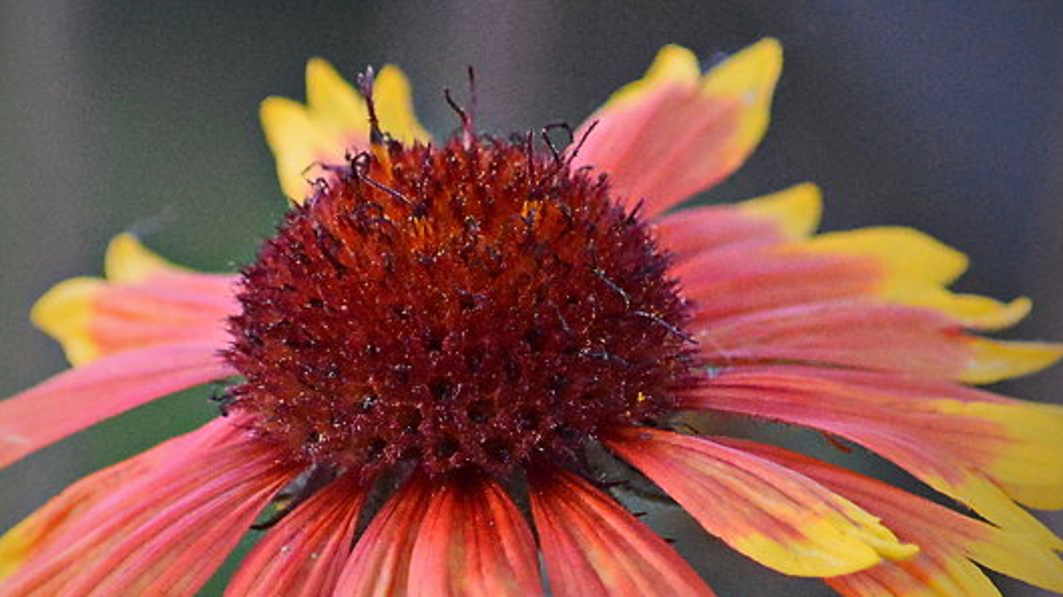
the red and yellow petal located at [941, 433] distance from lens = 0.109 meters.
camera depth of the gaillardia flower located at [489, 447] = 0.106 meters.
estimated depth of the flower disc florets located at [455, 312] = 0.108 meters.
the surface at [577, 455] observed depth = 0.108 meters.
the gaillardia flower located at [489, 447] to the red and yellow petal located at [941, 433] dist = 0.023 meters.
